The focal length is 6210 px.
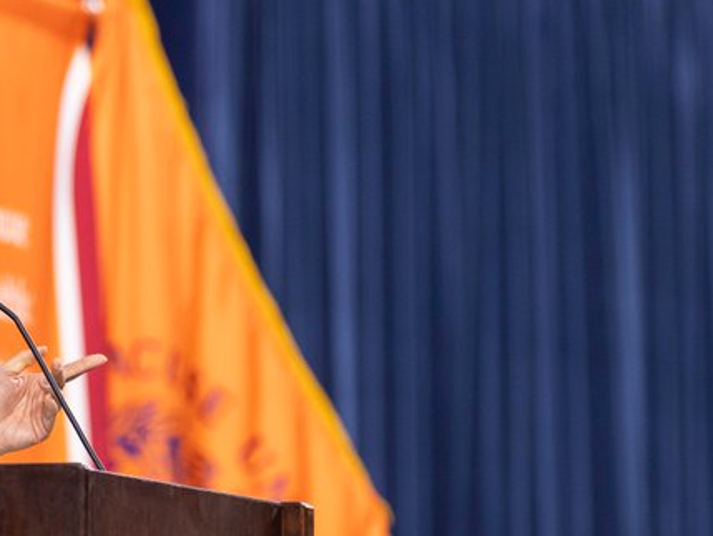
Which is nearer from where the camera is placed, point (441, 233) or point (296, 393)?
point (296, 393)

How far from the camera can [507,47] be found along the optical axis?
17120 mm

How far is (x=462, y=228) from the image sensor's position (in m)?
16.6

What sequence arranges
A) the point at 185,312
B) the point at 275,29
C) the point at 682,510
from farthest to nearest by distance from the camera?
the point at 682,510 > the point at 275,29 > the point at 185,312

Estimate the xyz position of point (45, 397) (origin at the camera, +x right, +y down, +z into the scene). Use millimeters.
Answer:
(-277, 115, 5525)

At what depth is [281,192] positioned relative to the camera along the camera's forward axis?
50.3 feet

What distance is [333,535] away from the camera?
12.7m

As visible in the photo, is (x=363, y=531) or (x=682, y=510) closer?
(x=363, y=531)

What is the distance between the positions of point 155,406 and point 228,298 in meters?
0.49

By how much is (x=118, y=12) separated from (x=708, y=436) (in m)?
6.80

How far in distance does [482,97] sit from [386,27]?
0.84 meters

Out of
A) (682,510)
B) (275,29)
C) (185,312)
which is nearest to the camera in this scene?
(185,312)

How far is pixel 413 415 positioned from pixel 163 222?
12.8ft

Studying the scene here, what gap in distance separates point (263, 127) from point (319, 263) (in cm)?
56

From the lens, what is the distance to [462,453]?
1641cm

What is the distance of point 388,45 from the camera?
16216mm

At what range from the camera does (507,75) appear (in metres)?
17.1

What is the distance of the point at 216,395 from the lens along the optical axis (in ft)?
40.6

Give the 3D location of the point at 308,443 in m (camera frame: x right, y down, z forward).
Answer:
(-0.10, 0.36, 12.74)

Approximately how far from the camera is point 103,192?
1195 centimetres

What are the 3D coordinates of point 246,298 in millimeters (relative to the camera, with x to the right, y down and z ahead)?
(-222, 62, 12587)

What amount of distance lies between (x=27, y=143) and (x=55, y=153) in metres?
0.24
